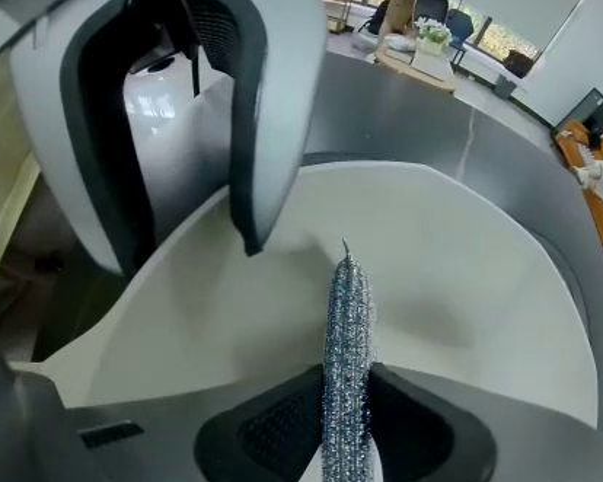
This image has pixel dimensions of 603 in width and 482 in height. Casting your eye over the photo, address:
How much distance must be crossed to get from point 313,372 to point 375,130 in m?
0.173

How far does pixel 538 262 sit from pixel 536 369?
0.089 meters

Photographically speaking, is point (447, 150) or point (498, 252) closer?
point (498, 252)

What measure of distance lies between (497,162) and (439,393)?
218 mm

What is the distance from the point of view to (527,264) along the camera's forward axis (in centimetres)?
11.4

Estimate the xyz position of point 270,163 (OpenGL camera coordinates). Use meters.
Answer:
(-0.010, 0.023, -0.067)

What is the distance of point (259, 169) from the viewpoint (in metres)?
0.067

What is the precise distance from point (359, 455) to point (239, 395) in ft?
0.196

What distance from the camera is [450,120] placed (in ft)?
0.579

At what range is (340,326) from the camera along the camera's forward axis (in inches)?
3.98

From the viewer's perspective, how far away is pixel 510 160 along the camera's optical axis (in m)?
0.159

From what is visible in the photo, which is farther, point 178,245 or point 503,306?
point 503,306

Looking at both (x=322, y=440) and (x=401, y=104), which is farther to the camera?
(x=401, y=104)

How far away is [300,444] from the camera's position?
7.0 cm

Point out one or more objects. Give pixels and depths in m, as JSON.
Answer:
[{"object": "pan", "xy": [465, 275], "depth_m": 0.145}, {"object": "scrubber", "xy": [347, 364], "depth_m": 0.092}]

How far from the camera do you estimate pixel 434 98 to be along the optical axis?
0.194m

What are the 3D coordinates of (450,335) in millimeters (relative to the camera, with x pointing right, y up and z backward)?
(125, -82, -150)

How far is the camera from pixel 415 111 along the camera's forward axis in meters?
0.177
